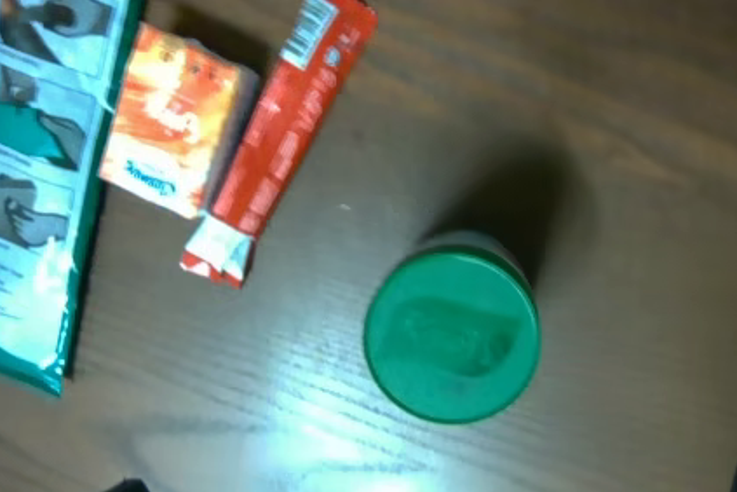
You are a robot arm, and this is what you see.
How wide is the small orange packet @ column 187, row 91 from the gripper's point of view? Roughly is fine.

About 5 centimetres.

What distance separates the small orange packet @ column 187, row 91 from the camera? Roughly is fine.

About 25 centimetres.

Estimate the distance from the camera to the long orange-red packet @ column 335, row 28. Roughly is fine.

About 26 centimetres.

